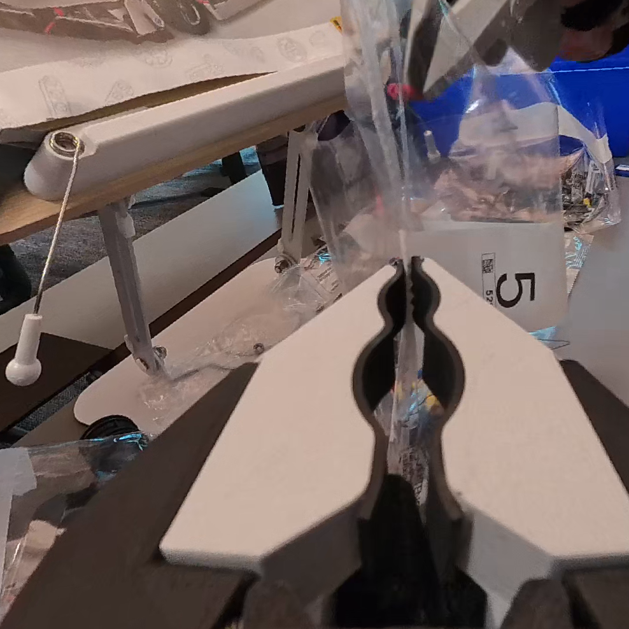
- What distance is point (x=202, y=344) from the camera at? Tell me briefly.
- In camera coordinates, point (x=202, y=344) has a depth of 407 mm.
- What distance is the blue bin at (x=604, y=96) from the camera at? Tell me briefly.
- In camera coordinates, the blue bin at (x=604, y=96) has a depth of 533 mm.
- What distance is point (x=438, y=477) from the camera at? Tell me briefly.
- In camera coordinates, point (x=438, y=477) has a depth of 71 mm.
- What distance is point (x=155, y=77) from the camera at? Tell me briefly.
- In camera coordinates, point (x=155, y=77) has a depth of 255 mm.
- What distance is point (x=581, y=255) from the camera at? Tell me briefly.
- In camera coordinates, point (x=581, y=255) has a depth of 405 mm.
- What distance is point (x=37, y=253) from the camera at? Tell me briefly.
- In camera coordinates, point (x=37, y=253) has a depth of 2598 mm.
